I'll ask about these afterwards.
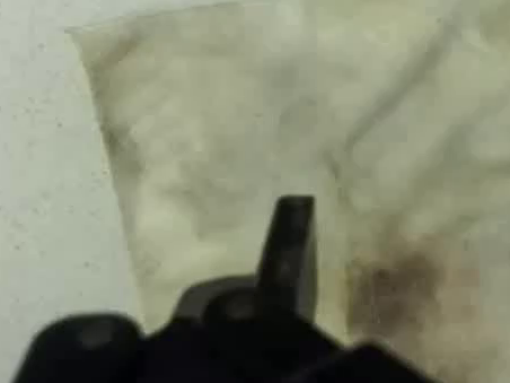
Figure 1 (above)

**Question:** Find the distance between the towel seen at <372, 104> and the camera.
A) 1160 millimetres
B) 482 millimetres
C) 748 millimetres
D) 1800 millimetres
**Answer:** B

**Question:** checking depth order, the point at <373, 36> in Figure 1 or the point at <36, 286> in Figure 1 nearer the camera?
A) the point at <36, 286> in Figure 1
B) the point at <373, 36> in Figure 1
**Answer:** B

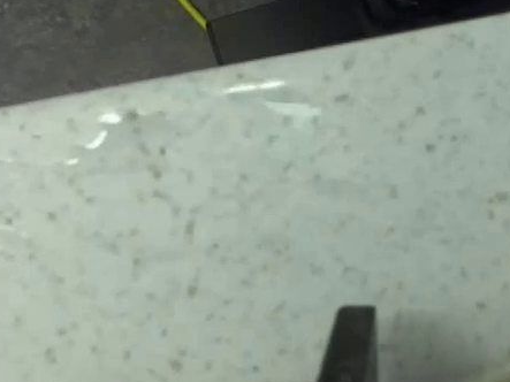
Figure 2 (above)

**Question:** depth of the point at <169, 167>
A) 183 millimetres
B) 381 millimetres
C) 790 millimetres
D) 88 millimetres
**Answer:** A

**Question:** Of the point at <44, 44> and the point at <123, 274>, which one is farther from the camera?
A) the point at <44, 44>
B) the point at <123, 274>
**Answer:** A

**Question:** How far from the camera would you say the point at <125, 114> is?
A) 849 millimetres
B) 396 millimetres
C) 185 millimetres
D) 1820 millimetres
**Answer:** C

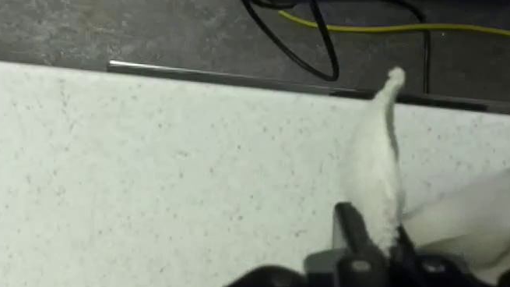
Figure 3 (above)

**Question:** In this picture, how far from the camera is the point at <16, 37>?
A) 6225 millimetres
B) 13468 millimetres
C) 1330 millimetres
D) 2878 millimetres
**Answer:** C

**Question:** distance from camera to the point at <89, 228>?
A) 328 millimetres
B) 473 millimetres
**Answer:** A

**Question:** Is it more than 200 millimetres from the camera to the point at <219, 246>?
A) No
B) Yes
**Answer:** B

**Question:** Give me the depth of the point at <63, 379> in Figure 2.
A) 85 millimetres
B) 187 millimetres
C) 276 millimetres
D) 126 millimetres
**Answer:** B

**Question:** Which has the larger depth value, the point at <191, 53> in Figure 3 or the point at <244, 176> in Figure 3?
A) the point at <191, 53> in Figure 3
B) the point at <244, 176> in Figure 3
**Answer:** A

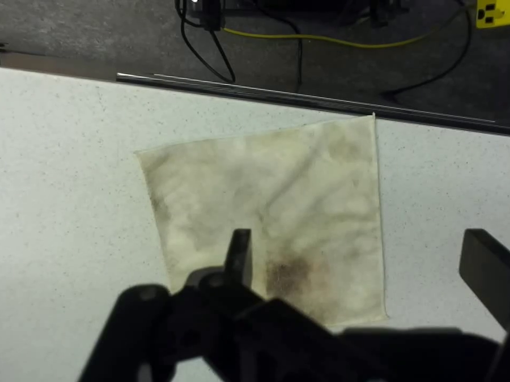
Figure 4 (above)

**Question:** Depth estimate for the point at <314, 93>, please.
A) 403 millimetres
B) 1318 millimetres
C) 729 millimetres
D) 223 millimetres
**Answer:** B

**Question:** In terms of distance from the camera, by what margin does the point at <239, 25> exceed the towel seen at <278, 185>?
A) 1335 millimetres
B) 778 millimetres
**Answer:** B

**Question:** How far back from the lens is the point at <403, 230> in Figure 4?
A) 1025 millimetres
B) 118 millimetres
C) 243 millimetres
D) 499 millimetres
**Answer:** D

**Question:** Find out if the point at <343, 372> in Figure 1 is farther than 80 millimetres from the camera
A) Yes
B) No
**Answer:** A

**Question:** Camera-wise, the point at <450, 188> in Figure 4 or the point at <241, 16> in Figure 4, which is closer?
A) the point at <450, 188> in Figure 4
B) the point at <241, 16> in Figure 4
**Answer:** A

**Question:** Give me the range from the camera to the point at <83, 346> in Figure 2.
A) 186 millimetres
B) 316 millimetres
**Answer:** A

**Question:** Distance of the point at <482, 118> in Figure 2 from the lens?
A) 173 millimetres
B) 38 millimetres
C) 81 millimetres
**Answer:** A

